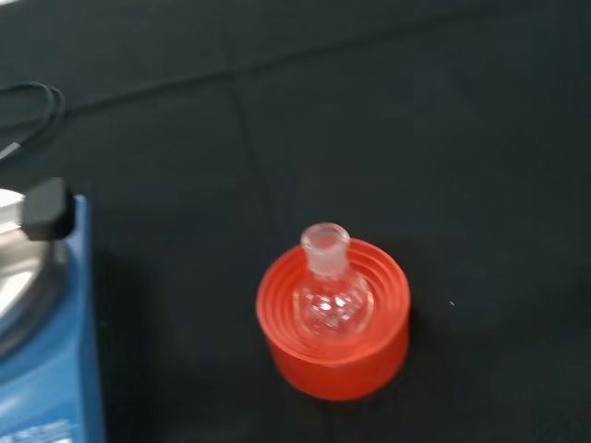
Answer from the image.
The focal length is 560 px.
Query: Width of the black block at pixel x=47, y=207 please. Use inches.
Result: around 1.2 inches
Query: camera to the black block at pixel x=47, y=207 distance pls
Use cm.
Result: around 34.5 centimetres
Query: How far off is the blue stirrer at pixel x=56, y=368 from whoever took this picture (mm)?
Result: around 336 millimetres
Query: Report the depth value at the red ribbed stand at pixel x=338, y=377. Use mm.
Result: around 336 millimetres
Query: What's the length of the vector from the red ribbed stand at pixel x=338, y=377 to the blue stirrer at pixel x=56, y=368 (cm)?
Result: around 16.6 centimetres
